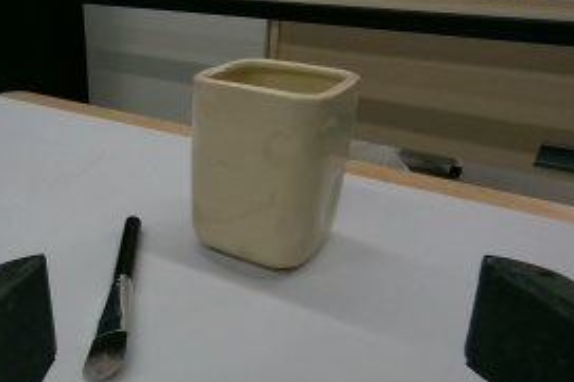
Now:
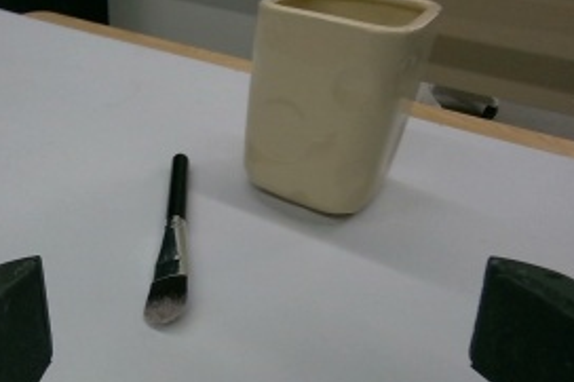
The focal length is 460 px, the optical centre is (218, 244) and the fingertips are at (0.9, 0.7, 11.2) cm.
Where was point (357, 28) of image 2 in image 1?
[279, 96]
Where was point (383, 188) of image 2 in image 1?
[327, 242]
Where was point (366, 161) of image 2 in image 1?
[301, 216]
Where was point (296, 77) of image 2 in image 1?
[230, 141]
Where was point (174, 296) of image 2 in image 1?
[112, 352]
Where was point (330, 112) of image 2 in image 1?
[262, 172]
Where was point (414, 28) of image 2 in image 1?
[329, 95]
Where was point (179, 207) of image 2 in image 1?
[126, 266]
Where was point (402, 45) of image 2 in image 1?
[319, 110]
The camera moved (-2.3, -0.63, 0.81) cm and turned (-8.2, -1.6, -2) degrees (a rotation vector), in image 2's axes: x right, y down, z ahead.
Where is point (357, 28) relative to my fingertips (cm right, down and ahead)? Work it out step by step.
Match in image 1: (279, 96)
Lens distortion: small
Without the rotation = (279, 96) rotated by (8.2, 1.6, 2) degrees = (303, 21)
Parallax in x = 303 - 357 = -54 px
Pixels from centre = 303 - 218 = 85 px
Depth = (focal length * move right - pixels from centre * move ahead) / parallax = (460 * (-2.3) - 85 * 0.81) / (-54) = (-1058 - 68.85) / (-54) = -1126.85 / (-54) = 20.9 cm
Right of the camera = (x - centre x) * depth / focal length = (357 - 218) * 20.9 / 460 = 6.3 cm
Down from the camera = (y - centre y) * depth / focal length = (28 - 244) * 20.9 / 460 = -9.8 cm
From the fingertips = (right, down, depth) - fingertips = (6.3, -9.8, 20.9) - (0.9, 0.7, 11.2) = (5.4, -10.5, 9.7) cm
Between the fingers? no
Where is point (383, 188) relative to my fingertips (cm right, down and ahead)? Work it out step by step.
Match in image 1: (327, 242)
Lens distortion: small
Without the rotation = (327, 242) rotated by (8.2, 1.6, 2) degrees = (343, 180)
Parallax in x = 343 - 383 = -40 px
Pixels from centre = 343 - 218 = 125 px
Depth = (focal length * move right - pixels from centre * move ahead) / parallax = (460 * (-2.3) - 125 * 0.81) / (-40) = (-1058 - 101.25) / (-40) = -1159.25 / (-40) = 29.0 cm
Right of the camera = (x - centre x) * depth / focal length = (383 - 218) * 29.0 / 460 = 10.4 cm
Down from the camera = (y - centre y) * depth / focal length = (188 - 244) * 29.0 / 460 = -3.5 cm
From the fingertips = (right, down, depth) - fingertips = (10.4, -3.5, 29.0) - (0.9, 0.7, 11.2) = (9.5, -4.2, 17.8) cm
Between the fingers? no
